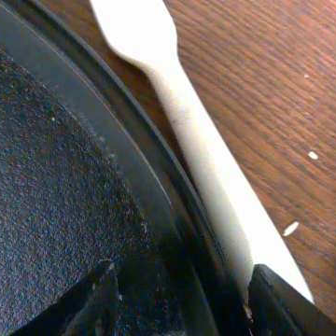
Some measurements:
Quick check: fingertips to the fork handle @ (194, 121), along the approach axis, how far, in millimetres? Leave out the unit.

34

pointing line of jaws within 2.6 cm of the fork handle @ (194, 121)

no

